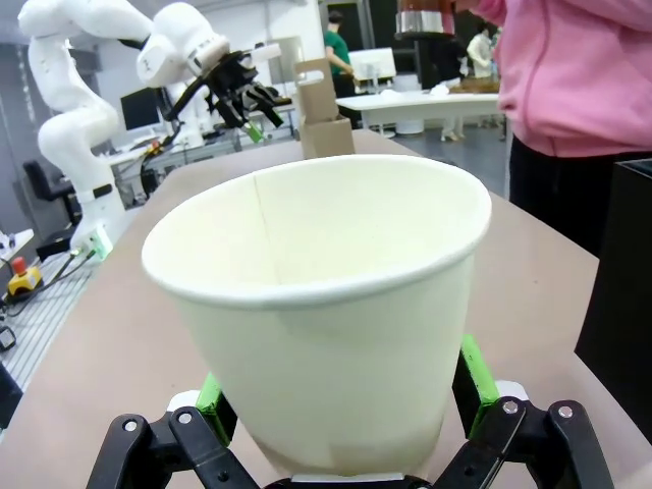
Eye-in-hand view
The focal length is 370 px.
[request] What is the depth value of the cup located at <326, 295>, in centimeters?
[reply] 6.1 cm
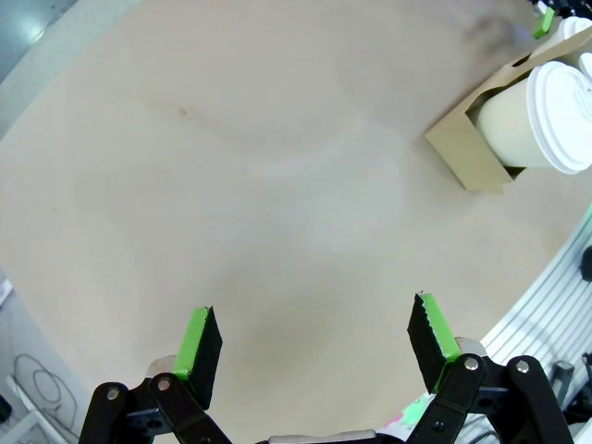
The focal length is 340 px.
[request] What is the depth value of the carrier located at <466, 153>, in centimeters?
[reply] 29.9 cm
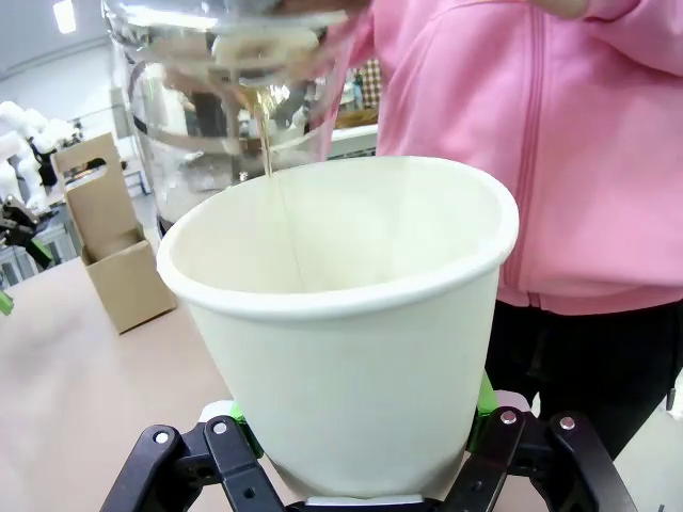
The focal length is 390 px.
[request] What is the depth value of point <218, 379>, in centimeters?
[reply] 32.6 cm
